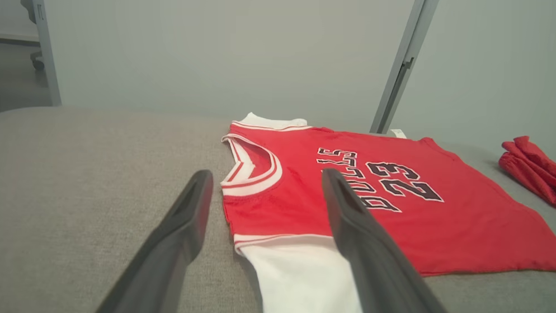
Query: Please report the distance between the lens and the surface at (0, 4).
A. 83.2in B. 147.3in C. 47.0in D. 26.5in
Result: A
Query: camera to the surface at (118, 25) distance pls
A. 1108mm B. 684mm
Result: B
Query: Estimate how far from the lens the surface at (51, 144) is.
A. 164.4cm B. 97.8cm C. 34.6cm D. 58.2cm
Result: C
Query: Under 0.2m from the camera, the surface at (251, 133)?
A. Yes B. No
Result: B
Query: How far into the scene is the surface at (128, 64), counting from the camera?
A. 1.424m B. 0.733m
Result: B
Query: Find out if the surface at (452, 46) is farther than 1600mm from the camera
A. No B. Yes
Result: A
